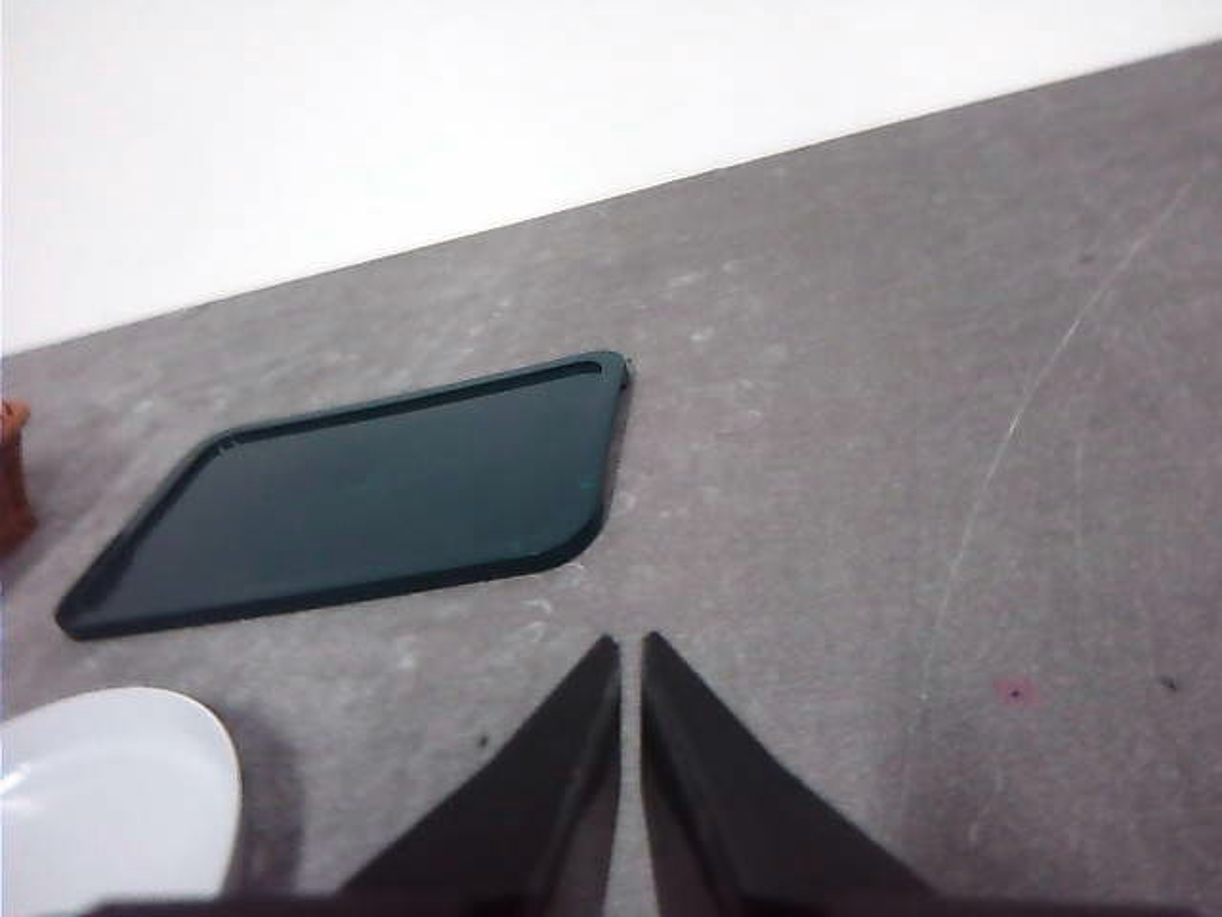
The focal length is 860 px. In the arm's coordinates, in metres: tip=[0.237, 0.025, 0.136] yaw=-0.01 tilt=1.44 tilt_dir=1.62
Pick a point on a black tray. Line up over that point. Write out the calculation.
Black tray: at (363, 497)
Where the gripper would land: below the image
Error right in the image ≈ -0.168 m
Error up in the image ≈ 0.259 m
Image right, in the arm's axes = (cos(yaw), sin(yaw)) = (cos(-0.01), sin(-0.01)) = (1.000, -0.010)
Image up, in the arm's axes = (-sin(yaw), cos(yaw)) = (0.010, 1.000)
Move = error right × image right + error up × image up = -0.168 × (1.000, -0.010) + 0.259 × (0.010, 1.000) = (-0.165, 0.261) m
Goal = tip + move = (0.237, 0.025) + (-0.165, 0.261) = (0.072, 0.286) m
Distance to move = √((-0.165)² + 0.261²) = 0.309 m
Lined up already (within 0.02 m)? 0.309 ≥ 0.02, so no
